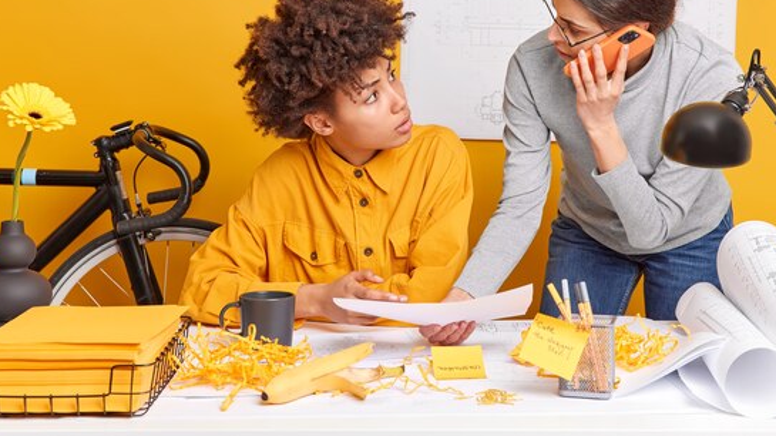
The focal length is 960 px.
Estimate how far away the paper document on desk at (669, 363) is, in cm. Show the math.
Edge pixels: (612, 397), (722, 337)
Physical span parallel to the image plane ~ 16.7 cm
Apparent span = sqrt((722 - 612)**2 + (397 - 337)**2) = 125 px
Distance = focal length * physical span / apparent span = 960 * 16.7 / 125 = 128.3 cm
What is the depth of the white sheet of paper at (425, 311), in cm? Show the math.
Edge pixels: (339, 308), (533, 294)
Physical span parallel to the image plane ~ 28.5 cm
Apparent span = sqrt((533 - 339)**2 + (308 - 294)**2) = 195 px
Distance = focal length * physical span / apparent span = 960 * 28.5 / 195 = 140.3 cm
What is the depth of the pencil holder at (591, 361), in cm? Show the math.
Edge pixels: (595, 315), (595, 399)
Physical span parallel to the image plane ~ 10.9 cm
Apparent span = 399 - 315 = 84 px
Distance = focal length * physical span / apparent span = 960 * 10.9 / 84 = 124.6 cm
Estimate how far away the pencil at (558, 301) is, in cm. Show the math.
Edge pixels: (562, 281), (570, 322)
Physical span parallel to the image plane ~ 5.7 cm
Apparent span = sqrt((570 - 562)**2 + (322 - 281)**2) = 42 px
Distance = focal length * physical span / apparent span = 960 * 5.7 / 42 = 130.3 cm
